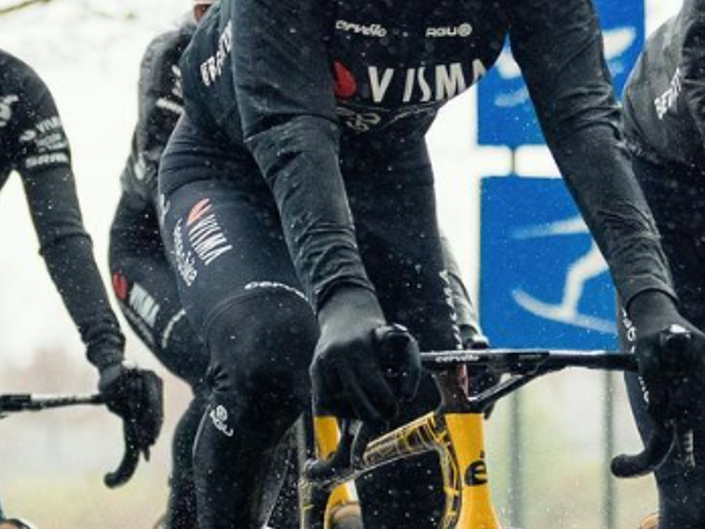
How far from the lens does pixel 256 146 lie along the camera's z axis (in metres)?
9.00

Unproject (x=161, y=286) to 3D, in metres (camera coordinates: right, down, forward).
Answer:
(-0.52, 0.06, 13.52)

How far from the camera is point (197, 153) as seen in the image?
1030 cm

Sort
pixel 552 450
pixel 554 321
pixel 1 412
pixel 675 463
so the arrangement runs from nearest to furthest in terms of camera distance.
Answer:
pixel 675 463, pixel 1 412, pixel 554 321, pixel 552 450

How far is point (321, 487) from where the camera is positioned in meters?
10.2

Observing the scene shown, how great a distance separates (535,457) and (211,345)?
16.0 metres

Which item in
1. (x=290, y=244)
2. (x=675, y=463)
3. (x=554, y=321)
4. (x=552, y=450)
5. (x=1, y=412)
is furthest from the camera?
(x=552, y=450)

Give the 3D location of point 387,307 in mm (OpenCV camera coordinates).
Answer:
(72, 87, 10072)

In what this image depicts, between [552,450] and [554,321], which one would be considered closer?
[554,321]

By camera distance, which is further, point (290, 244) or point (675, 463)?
point (675, 463)

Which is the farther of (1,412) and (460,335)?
(1,412)

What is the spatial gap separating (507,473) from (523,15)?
15.9m

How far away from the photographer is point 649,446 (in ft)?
28.1

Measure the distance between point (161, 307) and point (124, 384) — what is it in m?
1.25

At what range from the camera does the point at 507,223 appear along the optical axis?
64.8 ft

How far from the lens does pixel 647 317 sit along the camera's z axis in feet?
27.1

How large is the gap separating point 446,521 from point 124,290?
200 inches

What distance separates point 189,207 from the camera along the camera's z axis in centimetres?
1008

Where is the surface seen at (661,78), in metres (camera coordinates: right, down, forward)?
(0.71, -0.43, 11.29)

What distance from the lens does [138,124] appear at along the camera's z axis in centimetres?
1377

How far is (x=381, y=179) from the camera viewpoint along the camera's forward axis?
33.9 feet

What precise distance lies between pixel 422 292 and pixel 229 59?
2.22 ft

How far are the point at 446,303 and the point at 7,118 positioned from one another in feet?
11.3
